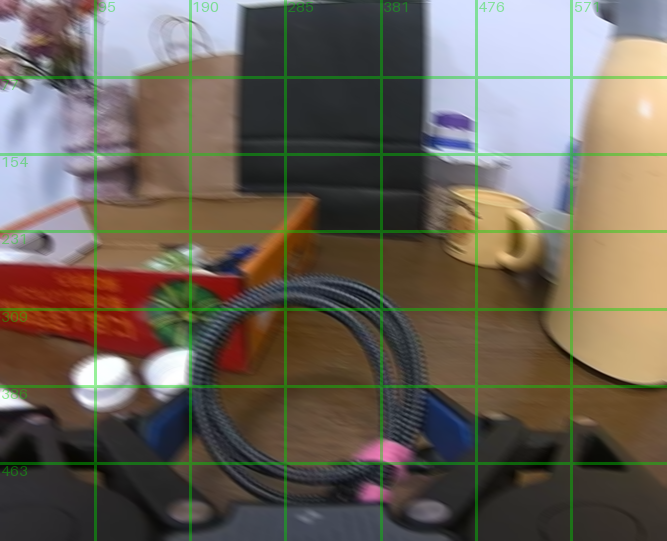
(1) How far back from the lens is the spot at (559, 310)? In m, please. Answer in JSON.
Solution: {"value_m": 0.289}
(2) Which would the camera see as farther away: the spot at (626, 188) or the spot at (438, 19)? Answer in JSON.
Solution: {"value": "spot at (438, 19)"}
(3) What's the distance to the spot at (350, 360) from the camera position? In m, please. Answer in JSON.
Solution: {"value_m": 0.268}
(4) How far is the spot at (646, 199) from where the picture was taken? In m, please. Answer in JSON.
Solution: {"value_m": 0.202}
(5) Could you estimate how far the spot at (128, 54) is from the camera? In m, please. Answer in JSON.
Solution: {"value_m": 0.594}
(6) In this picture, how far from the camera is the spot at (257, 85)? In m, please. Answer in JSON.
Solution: {"value_m": 0.494}
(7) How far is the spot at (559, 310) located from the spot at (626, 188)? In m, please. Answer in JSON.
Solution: {"value_m": 0.116}
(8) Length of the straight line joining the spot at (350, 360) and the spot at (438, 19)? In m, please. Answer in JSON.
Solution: {"value_m": 0.536}
